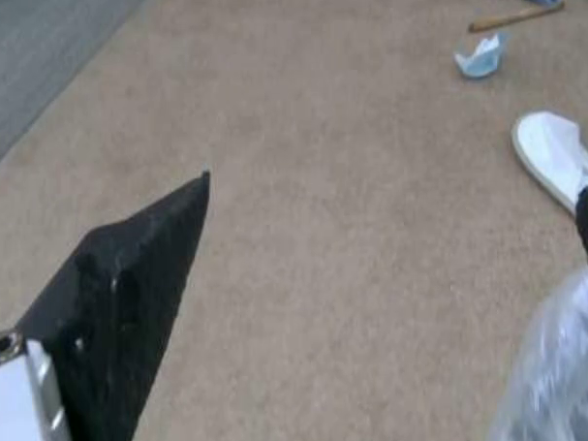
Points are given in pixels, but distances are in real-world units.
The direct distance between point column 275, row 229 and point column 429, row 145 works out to 28.2 centimetres.
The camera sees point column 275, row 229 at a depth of 69.3 centimetres.
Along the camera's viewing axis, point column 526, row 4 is 105.7 centimetres out.
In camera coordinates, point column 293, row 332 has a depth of 57.4 centimetres.
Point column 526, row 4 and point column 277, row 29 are 59.8 centimetres apart.
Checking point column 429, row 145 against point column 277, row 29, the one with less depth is point column 429, row 145.
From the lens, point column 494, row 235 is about 62.2 centimetres away.
